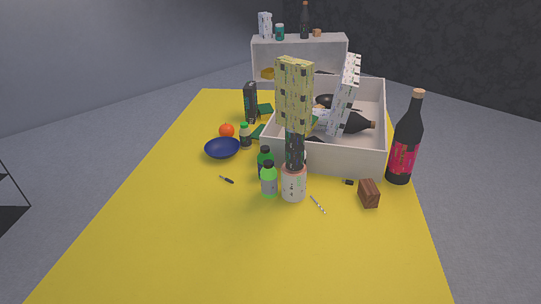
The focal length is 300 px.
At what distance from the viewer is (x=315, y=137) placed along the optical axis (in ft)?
3.872

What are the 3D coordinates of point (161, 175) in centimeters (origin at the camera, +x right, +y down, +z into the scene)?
(-37.1, 8.1, 103.5)

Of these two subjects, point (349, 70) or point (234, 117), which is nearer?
point (349, 70)

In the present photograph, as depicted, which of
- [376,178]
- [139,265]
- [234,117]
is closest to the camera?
[139,265]

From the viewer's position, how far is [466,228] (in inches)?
68.05

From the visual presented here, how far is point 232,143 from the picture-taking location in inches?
45.51

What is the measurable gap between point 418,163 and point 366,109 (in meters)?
1.121

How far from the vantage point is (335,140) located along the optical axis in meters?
1.169

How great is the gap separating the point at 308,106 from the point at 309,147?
0.258 meters

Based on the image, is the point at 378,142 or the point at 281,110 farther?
the point at 378,142

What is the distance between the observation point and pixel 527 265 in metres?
1.525

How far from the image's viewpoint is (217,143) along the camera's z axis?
115.8cm

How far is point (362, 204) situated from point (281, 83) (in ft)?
1.415

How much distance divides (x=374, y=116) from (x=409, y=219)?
590mm

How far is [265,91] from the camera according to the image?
1582 millimetres

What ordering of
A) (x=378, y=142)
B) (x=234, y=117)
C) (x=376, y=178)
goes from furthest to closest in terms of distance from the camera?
(x=234, y=117) → (x=378, y=142) → (x=376, y=178)

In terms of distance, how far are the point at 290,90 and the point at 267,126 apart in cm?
34.8

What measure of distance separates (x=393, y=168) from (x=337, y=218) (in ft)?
0.813

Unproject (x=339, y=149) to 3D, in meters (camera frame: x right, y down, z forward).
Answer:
(0.211, -0.008, 0.936)

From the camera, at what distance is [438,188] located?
201.2cm

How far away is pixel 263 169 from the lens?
88.0 centimetres

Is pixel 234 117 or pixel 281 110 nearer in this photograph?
pixel 281 110

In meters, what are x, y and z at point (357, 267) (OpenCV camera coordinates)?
(0.205, 0.274, 0.719)
